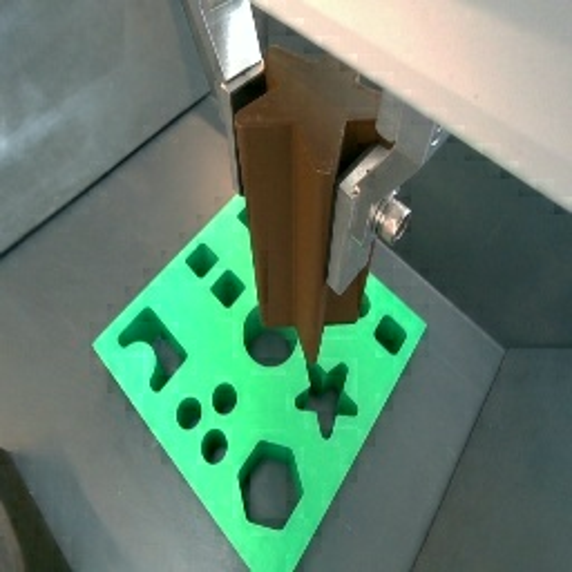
How far is it from the peg at (280, 269) over to the bright green board at (166, 336)? Give it in cm. Round it.
24
How far is it from the point at (213, 535) over to the point at (23, 492)? Give it in cm. Round it.
17
How far is it from the point at (264, 360) over to the point at (16, 197)? Give it in cm. Round it.
34
How far is it from the point at (168, 398) over to the point at (307, 316)? Give it in cm. Round it.
20
